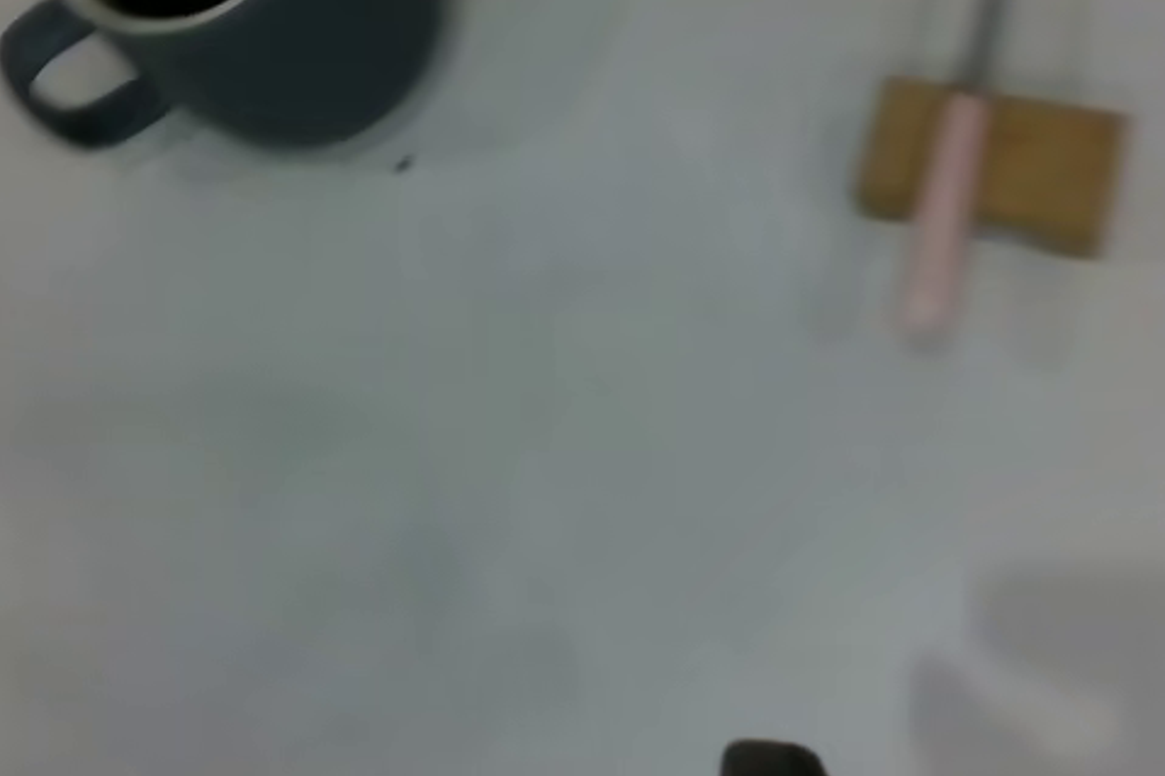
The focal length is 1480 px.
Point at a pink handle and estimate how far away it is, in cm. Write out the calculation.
Position in the image: (947, 205)
Edge pixels: (923, 336), (968, 97)
Size in pixels = √((968 − 923)² + (336 − 97)²) = 243 px
Physical size ≈ 6.3 cm
Distance from the camera = focal length × physical size / size in pixels = 1480 × 6.3 / 243 = 38.4 cm
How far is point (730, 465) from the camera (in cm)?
40.6
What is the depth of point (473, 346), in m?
0.430
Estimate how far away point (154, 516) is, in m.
0.447
